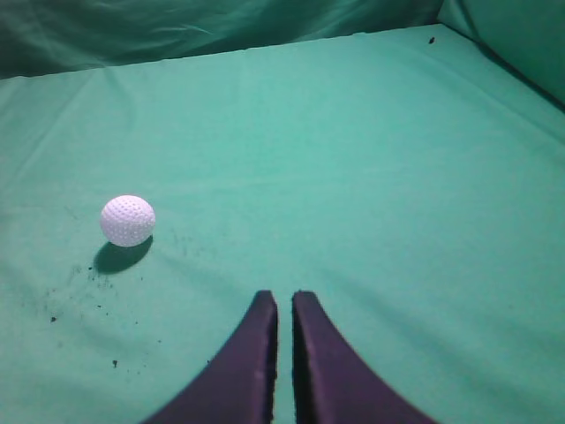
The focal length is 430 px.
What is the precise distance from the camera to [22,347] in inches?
11.21

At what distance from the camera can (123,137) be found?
0.493 m

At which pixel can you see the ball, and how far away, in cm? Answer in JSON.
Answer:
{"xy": [128, 220], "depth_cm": 32.3}

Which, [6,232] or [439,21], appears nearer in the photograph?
[6,232]

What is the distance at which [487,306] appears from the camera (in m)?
0.262

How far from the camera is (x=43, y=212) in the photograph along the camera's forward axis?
15.70 inches

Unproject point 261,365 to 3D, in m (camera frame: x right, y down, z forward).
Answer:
(-0.004, 0.031, 0.079)

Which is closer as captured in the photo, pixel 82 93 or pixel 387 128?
pixel 387 128

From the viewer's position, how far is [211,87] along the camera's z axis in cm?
56.5

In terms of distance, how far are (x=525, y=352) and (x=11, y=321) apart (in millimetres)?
326

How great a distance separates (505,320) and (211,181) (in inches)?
10.29

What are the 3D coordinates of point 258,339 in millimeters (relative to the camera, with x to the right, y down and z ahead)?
(-5, 29, 88)

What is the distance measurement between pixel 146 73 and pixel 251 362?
0.618 metres

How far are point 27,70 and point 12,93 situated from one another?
0.041 m

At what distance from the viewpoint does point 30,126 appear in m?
0.544

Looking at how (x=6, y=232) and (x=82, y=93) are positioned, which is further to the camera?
(x=82, y=93)

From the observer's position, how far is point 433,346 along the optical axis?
0.247 metres

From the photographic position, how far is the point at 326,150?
41.7 cm
